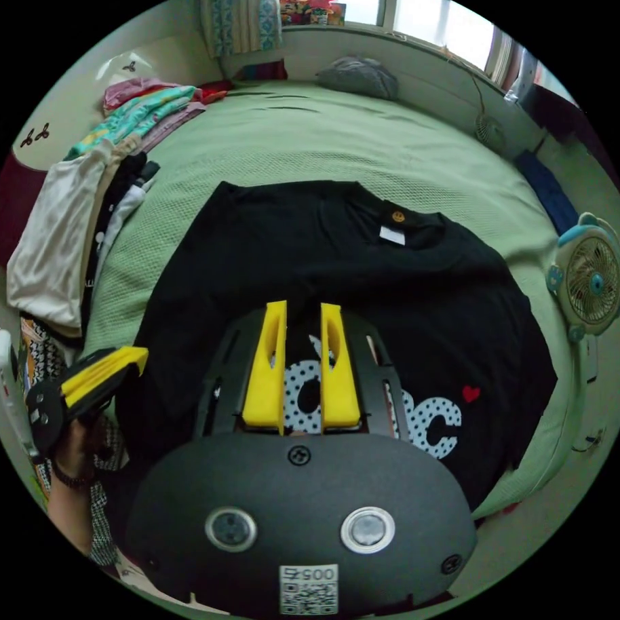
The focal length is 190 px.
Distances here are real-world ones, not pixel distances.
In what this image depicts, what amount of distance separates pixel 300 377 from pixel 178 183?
396mm

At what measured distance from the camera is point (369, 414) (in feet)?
0.20

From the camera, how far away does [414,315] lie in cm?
19.8

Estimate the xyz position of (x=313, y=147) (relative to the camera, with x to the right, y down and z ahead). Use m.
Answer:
(0.009, -0.323, 0.301)

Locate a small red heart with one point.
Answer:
[470, 393]

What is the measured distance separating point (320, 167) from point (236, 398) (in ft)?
1.16

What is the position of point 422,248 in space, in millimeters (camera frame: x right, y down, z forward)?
(148, -80, 217)

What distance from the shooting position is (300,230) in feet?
0.74

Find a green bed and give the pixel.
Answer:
(359, 138)

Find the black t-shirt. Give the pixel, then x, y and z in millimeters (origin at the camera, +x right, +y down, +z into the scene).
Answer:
[318,253], at (10, -64, 210)

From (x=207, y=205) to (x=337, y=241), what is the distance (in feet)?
0.65

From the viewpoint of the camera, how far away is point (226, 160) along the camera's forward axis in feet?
0.93

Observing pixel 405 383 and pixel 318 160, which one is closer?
pixel 405 383

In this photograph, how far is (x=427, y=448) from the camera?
154 millimetres

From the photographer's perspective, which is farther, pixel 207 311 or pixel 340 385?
pixel 207 311

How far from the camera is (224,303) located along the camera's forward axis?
0.629 feet

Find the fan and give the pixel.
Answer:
(593, 280)

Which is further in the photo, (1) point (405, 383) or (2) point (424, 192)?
(2) point (424, 192)

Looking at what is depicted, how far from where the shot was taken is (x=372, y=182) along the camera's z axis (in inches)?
10.51

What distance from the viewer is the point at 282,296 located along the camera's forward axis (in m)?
0.19

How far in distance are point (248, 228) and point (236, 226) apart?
0.02 meters

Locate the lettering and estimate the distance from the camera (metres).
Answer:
(420, 426), 0.165 metres
